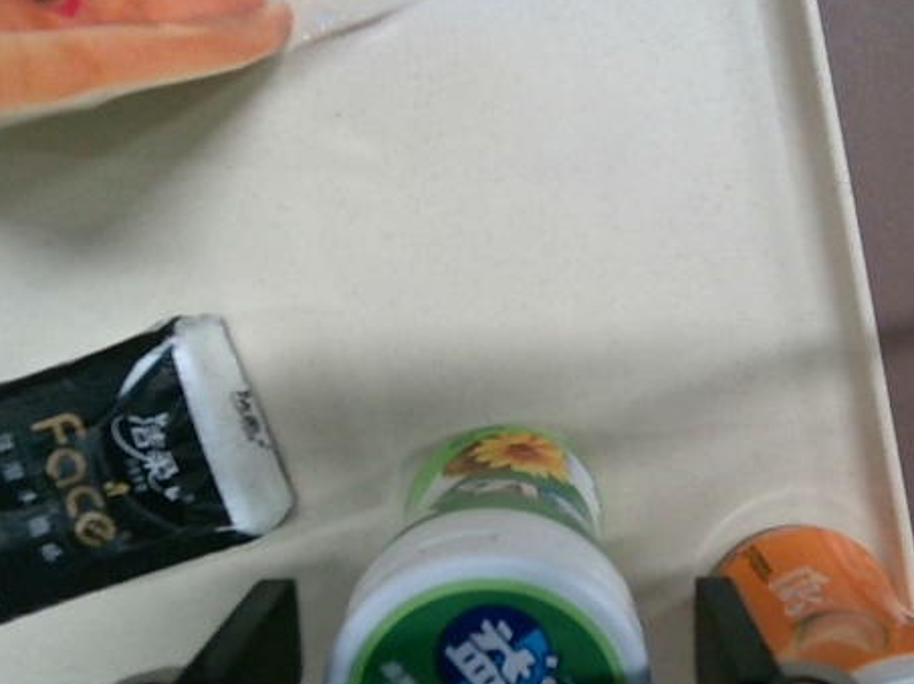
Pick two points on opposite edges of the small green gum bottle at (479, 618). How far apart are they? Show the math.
True size: about 4.7 cm
Opposite edges: (344, 618), (638, 618)
Size in pixels = 638 - 344 = 294 px
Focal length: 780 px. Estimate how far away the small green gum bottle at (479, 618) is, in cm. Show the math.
Distance from the camera = focal length * true size / size in pixels = 780 * 4.7 / 294 = 12.5 cm
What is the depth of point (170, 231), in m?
0.197
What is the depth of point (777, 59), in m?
0.193
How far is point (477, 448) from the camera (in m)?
0.189
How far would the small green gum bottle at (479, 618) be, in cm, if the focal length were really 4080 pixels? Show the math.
Distance from the camera = focal length * true size / size in pixels = 4080 * 4.7 / 294 = 65.2 cm
